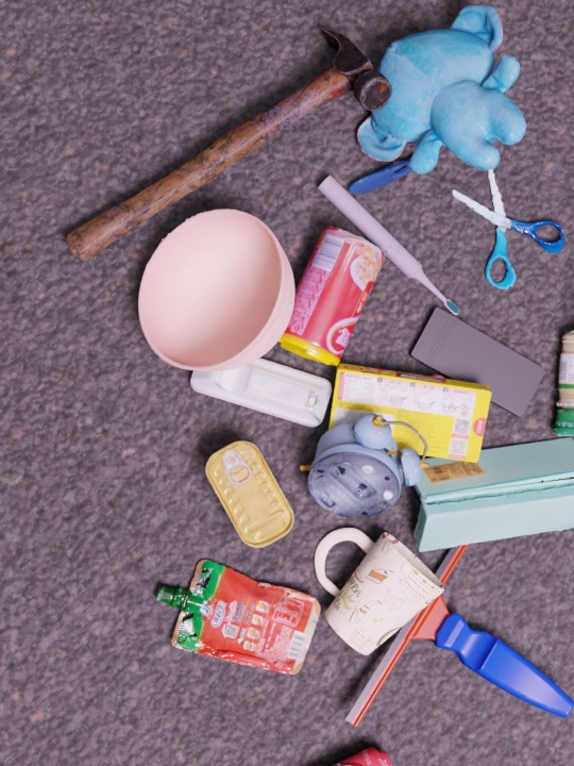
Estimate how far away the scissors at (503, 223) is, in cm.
100.7
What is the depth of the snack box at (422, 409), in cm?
95.7
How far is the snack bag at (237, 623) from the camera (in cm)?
93.7
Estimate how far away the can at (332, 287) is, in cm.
93.9
